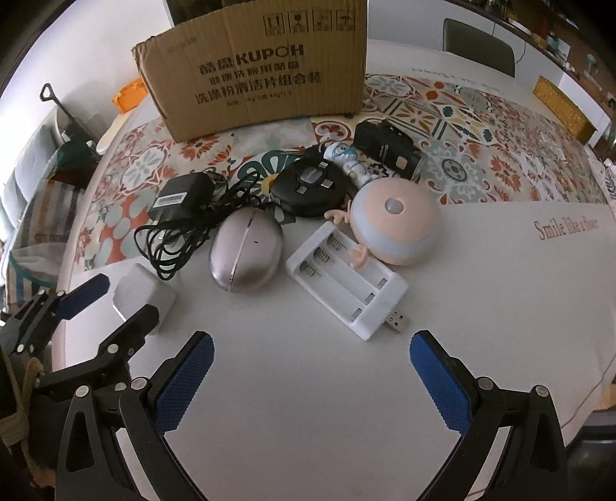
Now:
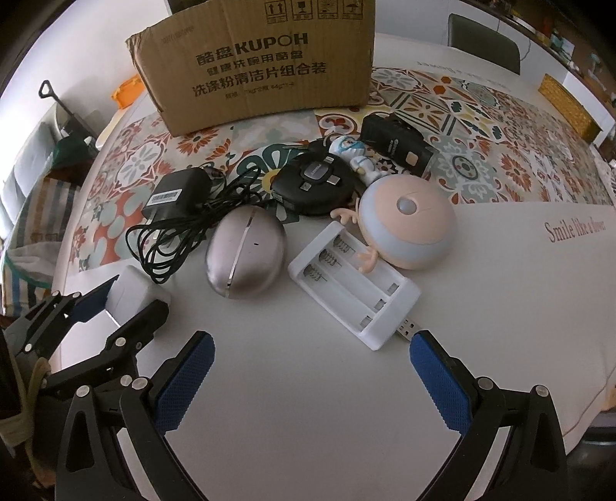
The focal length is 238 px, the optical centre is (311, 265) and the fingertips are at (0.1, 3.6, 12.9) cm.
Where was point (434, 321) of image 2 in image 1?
[423, 313]
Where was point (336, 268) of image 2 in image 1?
[329, 264]
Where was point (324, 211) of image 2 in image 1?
[319, 212]
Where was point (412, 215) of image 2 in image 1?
[399, 214]
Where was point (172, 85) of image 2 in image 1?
[176, 93]
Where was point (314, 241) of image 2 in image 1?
[309, 239]
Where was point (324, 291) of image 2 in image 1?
[318, 285]
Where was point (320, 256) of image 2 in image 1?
[315, 253]
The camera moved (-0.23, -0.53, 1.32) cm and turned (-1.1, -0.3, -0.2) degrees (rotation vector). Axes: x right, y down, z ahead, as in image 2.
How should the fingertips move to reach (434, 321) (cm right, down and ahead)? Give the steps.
Same point in image 1: (423, 313)
Lens distortion: too large to triangulate
Estimated depth ≈ 14.0 cm
Right of the camera ≈ 8.2 cm
Down from the camera ≈ 3.7 cm
From the fingertips = (right, down, depth) - fingertips = (8.2, 3.7, 14.0) - (0.1, 3.6, 12.9) = (8.1, 0.1, 1.1) cm
Between the fingers? no
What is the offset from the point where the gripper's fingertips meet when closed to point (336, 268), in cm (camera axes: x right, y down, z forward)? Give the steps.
Same point in image 1: (329, 264)
Lens distortion: small
Without the rotation = (329, 264) rotated by (1.1, 0.3, 0.2) degrees = (330, 259)
Parallax in y = 259 - 268 = -9 px, too small to triangulate
Estimated depth ≈ 15.0 cm
Right of the camera = (x - centre x) * depth / focal length = (336 - 311) * 15.0 / 238 = 1.6 cm
Down from the camera = (y - centre y) * depth / focal length = (268 - 265) * 15.0 / 238 = 0.2 cm
From the fingertips = (right, down, depth) - fingertips = (1.6, 0.2, 15.0) - (0.1, 3.6, 12.9) = (1.5, -3.4, 2.1) cm
Between the fingers? no
